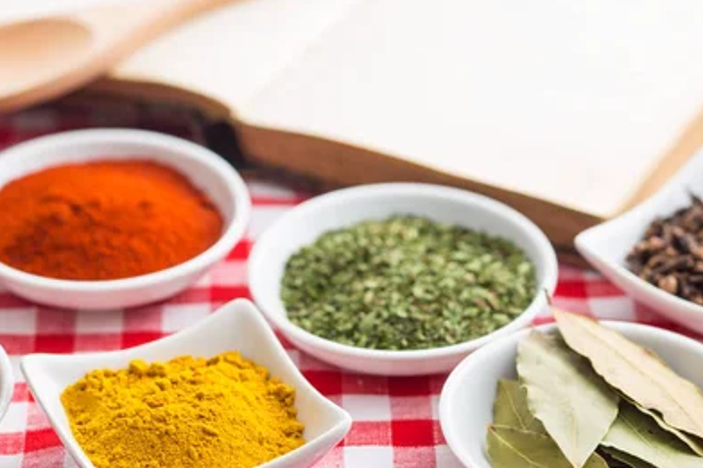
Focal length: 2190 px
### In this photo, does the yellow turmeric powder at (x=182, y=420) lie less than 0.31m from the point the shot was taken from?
no

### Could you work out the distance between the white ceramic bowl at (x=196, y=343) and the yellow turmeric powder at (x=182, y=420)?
0.052m

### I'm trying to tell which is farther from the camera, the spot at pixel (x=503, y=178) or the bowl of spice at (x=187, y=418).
the spot at pixel (x=503, y=178)

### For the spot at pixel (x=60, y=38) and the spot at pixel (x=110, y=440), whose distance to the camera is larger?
the spot at pixel (x=60, y=38)

